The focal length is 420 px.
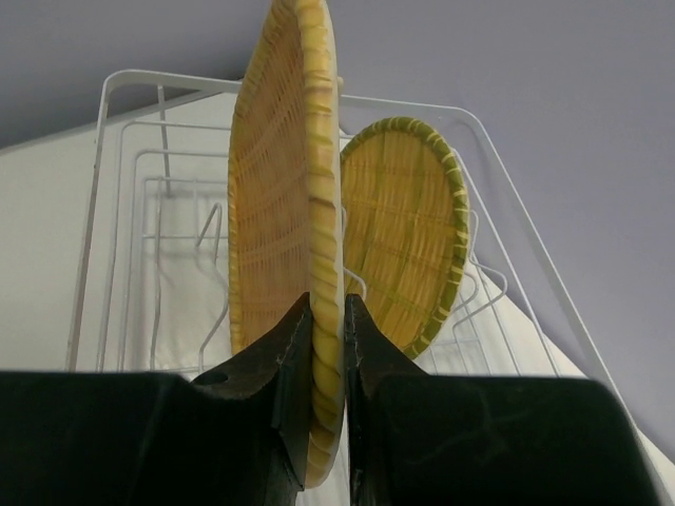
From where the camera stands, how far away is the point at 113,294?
1.020 feet

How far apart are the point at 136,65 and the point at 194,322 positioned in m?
0.29

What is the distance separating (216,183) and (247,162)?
0.481 feet

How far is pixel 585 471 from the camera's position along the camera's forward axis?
29mm

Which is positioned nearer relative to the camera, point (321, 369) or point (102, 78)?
point (321, 369)

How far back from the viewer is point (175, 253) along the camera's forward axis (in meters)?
0.34

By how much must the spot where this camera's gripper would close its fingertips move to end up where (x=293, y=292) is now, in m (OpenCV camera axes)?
(-0.018, 0.000, 0.037)

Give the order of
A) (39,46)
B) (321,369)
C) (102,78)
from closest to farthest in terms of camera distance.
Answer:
1. (321,369)
2. (39,46)
3. (102,78)

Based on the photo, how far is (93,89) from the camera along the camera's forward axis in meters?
0.41

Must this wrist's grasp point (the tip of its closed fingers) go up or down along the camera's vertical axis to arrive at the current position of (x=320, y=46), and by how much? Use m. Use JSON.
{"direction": "up", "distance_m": 0.075}

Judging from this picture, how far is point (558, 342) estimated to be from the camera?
1.352ft

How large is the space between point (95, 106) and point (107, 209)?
0.15m

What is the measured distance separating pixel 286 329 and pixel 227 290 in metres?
0.24

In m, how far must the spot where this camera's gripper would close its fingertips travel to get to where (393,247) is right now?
0.13

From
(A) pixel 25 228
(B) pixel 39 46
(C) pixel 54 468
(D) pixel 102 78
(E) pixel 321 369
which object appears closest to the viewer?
(C) pixel 54 468

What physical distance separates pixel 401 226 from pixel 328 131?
16.0cm

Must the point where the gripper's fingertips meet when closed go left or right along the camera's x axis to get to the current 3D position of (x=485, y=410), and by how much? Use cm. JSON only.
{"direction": "right", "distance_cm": 1.6}

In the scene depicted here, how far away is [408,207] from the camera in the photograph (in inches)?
10.35

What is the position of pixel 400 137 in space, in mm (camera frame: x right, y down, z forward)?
(36, -75, 275)

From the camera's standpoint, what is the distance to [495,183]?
0.39 metres

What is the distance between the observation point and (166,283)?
327 mm

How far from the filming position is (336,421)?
0.376 feet

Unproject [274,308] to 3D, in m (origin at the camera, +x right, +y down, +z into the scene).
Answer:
(-0.036, 0.029, 0.208)

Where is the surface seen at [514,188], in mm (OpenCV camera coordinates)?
(154, -57, 377)

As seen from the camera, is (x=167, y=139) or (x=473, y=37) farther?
(x=167, y=139)

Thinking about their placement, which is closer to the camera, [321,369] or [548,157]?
[321,369]

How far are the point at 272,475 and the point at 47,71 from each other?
0.44 metres
